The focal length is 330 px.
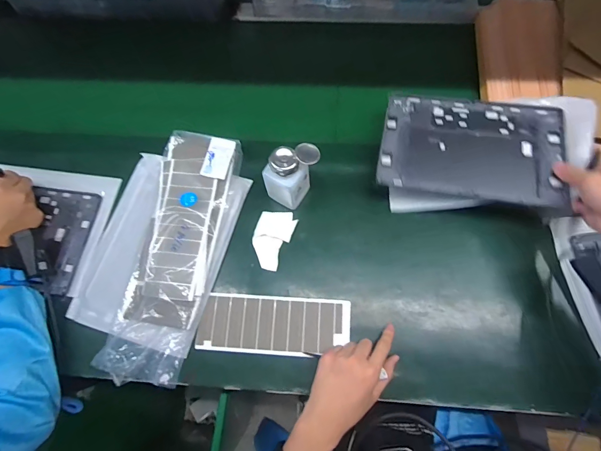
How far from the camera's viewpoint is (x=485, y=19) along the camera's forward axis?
0.633 meters

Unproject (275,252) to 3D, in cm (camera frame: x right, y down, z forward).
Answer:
(-3.9, 4.2, 51.3)

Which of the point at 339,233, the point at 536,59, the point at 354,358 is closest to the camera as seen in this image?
the point at 354,358

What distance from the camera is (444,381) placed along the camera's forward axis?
453mm

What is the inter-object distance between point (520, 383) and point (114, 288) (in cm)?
58.8

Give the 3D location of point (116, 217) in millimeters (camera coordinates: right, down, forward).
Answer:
(-296, -13, 538)

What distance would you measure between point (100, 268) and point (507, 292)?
23.97 inches

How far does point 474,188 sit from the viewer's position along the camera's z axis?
47.3cm

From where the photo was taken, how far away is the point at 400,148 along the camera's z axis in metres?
0.509

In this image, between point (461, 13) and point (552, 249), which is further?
point (461, 13)

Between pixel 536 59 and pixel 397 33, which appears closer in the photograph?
pixel 536 59

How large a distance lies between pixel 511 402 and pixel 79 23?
3.404 feet

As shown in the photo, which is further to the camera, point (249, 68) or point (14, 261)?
point (249, 68)

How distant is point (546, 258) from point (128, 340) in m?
0.616

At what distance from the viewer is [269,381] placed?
1.492ft

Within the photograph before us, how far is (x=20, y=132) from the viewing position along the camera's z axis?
1.936 feet

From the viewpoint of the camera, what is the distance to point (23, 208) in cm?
50.4

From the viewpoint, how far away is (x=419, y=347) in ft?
1.528

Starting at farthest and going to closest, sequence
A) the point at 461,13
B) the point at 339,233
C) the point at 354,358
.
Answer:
the point at 461,13 > the point at 339,233 > the point at 354,358

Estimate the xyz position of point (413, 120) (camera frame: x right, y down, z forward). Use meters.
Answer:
(0.178, -0.165, 0.524)

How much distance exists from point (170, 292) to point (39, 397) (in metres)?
0.201

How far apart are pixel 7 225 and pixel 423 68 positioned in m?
0.807

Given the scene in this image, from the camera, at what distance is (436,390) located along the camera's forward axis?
450 mm
